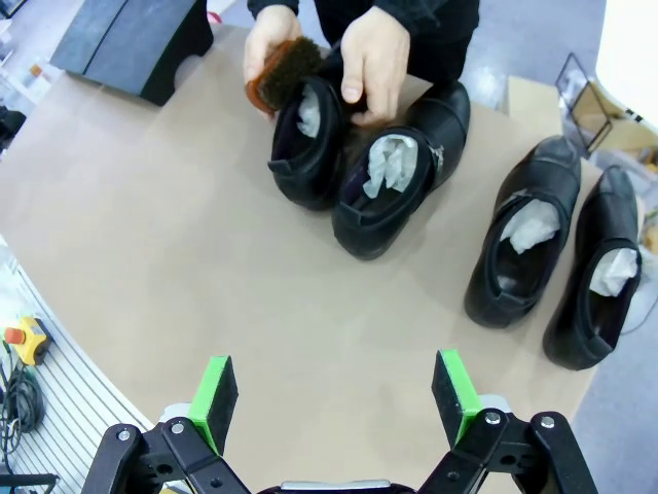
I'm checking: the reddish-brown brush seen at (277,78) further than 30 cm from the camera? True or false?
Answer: True
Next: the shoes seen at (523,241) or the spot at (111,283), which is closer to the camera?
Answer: The shoes seen at (523,241) is closest.
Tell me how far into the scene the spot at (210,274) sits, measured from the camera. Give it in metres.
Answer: About 0.458 m from the camera.
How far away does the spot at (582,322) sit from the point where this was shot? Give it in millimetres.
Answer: It's roughly 290 mm from the lens.
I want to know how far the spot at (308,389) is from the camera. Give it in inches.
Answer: The spot at (308,389) sits about 15.7 in away.
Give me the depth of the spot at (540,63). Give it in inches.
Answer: It's 57.5 in away.
